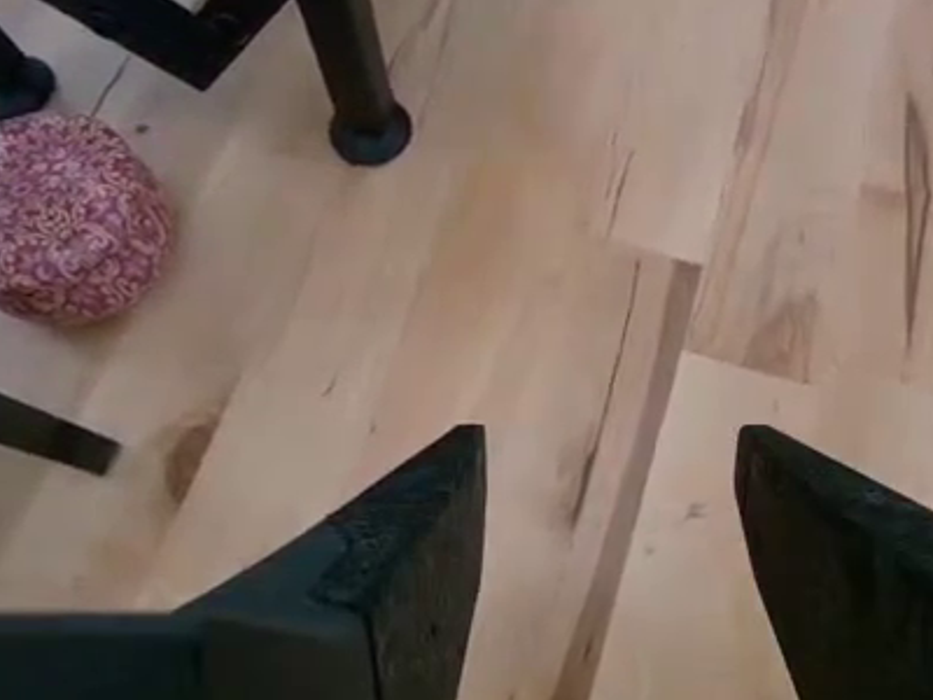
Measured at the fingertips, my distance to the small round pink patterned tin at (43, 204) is 19.8 cm.
